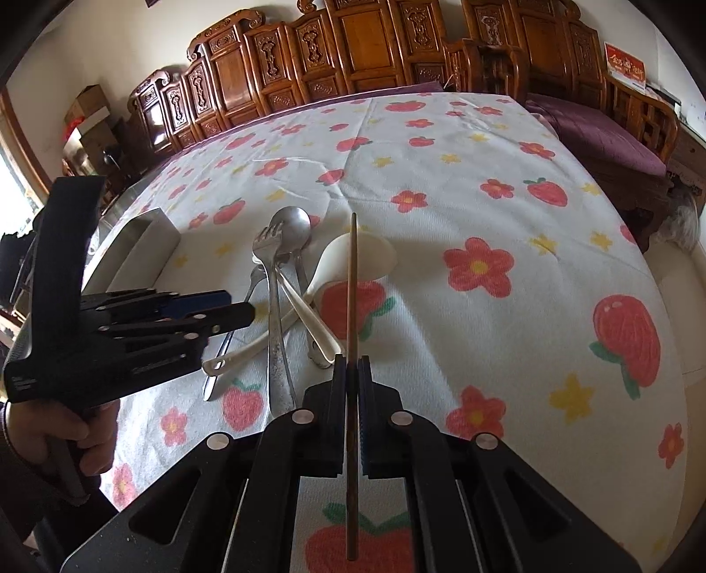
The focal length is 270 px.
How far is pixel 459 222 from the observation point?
0.214 meters

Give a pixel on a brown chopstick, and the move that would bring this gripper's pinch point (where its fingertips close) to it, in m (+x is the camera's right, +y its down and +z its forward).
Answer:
[352,273], offset (-0.001, -0.050, 0.028)

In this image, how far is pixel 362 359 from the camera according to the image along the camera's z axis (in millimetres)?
117

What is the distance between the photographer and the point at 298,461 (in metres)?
0.066

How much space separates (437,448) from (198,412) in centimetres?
17.9

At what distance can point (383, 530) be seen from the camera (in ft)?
0.342

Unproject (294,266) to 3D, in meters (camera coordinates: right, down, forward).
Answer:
(-0.048, -0.026, 0.225)

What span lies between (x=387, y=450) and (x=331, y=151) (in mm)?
380

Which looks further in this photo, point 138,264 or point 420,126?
point 420,126

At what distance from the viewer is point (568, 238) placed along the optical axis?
17.7 cm

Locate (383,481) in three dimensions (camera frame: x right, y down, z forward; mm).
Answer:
(17, 99, 121)

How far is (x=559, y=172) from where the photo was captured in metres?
0.228

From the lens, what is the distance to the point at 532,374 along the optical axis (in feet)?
0.434

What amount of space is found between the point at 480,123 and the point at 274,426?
0.462m

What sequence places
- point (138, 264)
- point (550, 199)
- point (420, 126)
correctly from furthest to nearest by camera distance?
point (420, 126) → point (138, 264) → point (550, 199)

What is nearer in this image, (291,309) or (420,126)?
(291,309)

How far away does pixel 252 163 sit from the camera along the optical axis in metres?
0.404

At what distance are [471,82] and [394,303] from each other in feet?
2.173
